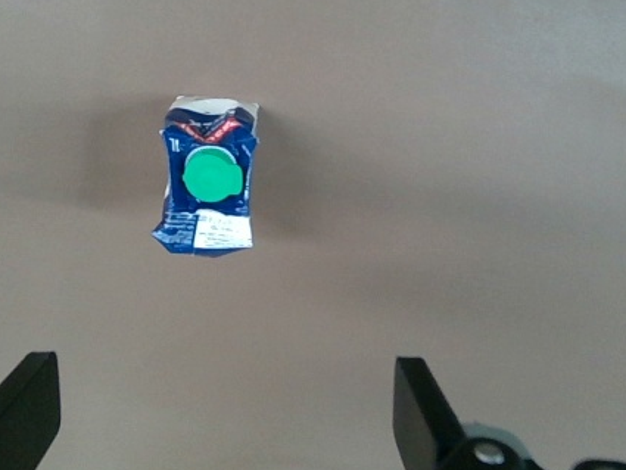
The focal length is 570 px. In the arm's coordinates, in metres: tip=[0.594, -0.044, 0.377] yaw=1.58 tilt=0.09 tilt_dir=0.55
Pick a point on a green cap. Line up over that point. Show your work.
Green cap: at (212, 176)
Going straight down, the gripper lands at: (235, 203)
Gap right in the picture: about -0.014 m
Gap up in the picture: about 0.018 m
Picture right, in the arm's axes = (cos(yaw), sin(yaw)) = (cos(1.58), sin(1.58)) = (-0.009, 1.000)
Picture up, in the arm's axes = (-sin(yaw), cos(yaw)) = (-1.000, -0.009)
Move = gap right * picture right + gap up * picture up = -0.014 * (-0.009, 1.000) + 0.018 * (-1.000, -0.009) = (-0.018, -0.014) m
Target = tip + move = (0.594, -0.044) + (-0.018, -0.014) = (0.576, -0.058) m
Distance to move = sqrt((-0.018)^2 + (-0.014)^2) = 0.023 m
Lined up before moving (within 0.02 m)? 0.023 >= 0.02, so no
